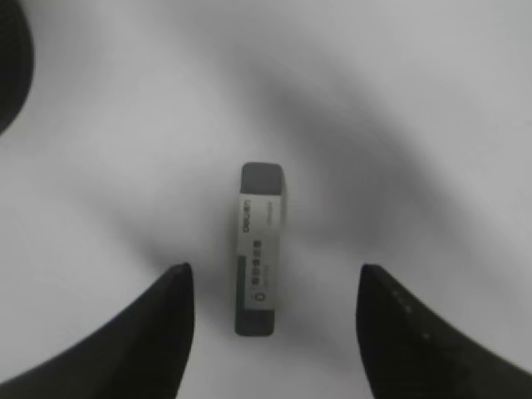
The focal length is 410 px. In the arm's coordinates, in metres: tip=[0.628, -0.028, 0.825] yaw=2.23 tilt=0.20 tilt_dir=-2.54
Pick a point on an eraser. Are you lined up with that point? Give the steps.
Eraser: pixel (260, 250)
Where the gripper would land: (272, 261)
Gap right in the image: about -0.006 m
Gap up in the image: about 0.004 m
Image right, in the arm's axes = (cos(yaw), sin(yaw)) = (cos(2.23), sin(2.23)) = (-0.612, 0.790)
Image up, in the arm's axes = (-sin(yaw), cos(yaw)) = (-0.790, -0.612)
Move = gap right * image right + gap up * image up = -0.006 * (-0.612, 0.790) + 0.004 * (-0.790, -0.612) = (0.001, -0.007) m
Goal = tip + move = (0.628, -0.028) + (0.001, -0.007) = (0.629, -0.035) m
Distance to move = sqrt(0.001^2 + (-0.007)^2) = 0.007 m
Lined up (within 0.02 m)? 0.007 < 0.02, so yes
